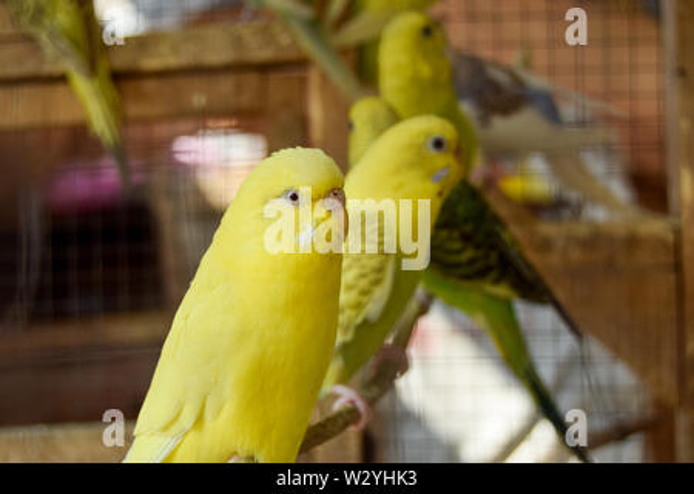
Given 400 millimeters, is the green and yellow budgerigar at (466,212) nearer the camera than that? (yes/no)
No.
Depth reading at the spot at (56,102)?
About 621 millimeters.
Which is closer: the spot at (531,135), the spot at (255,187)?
The spot at (255,187).
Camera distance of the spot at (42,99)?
About 621 millimeters.
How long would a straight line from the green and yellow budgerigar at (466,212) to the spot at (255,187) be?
About 163 millimeters.
